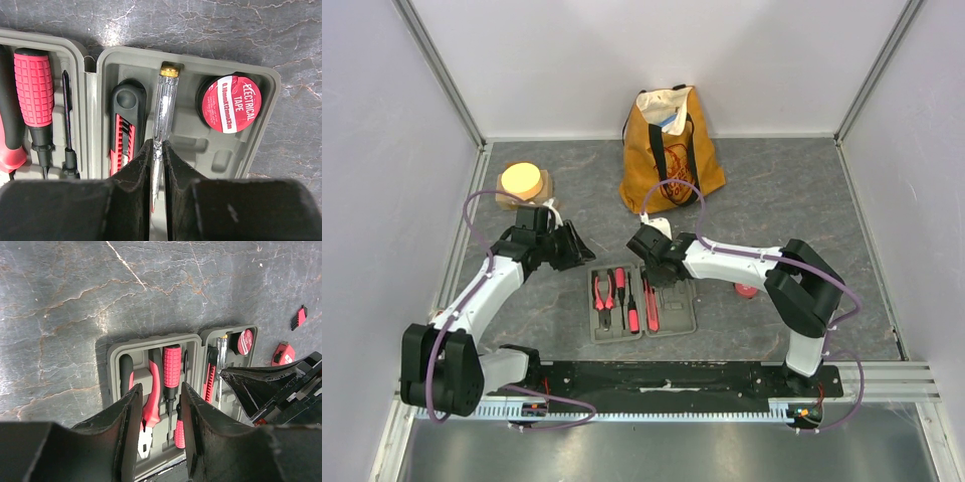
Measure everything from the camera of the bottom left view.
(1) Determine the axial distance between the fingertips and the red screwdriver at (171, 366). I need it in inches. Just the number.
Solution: 2.7
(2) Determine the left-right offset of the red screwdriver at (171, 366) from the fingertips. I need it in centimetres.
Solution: right: 1.2
